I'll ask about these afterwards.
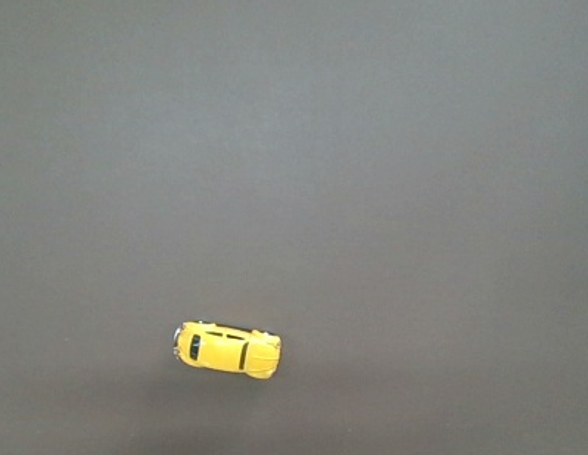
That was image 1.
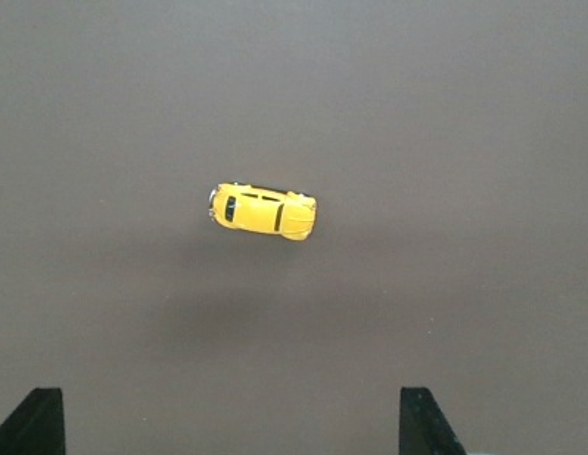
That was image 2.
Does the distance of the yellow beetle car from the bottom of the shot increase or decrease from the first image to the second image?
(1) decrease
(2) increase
2
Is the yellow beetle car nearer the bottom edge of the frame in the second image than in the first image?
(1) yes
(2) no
2
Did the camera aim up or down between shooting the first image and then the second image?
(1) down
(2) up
1
